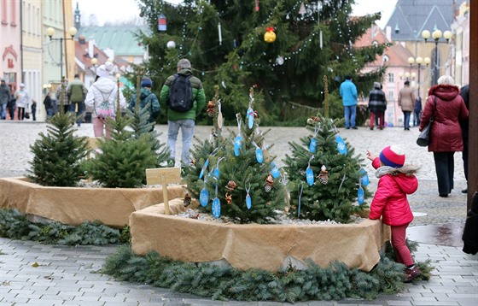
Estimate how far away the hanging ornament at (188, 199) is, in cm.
922.7
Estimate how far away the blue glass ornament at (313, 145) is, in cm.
885.9
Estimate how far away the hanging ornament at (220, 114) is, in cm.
963.7
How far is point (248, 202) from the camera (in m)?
8.180
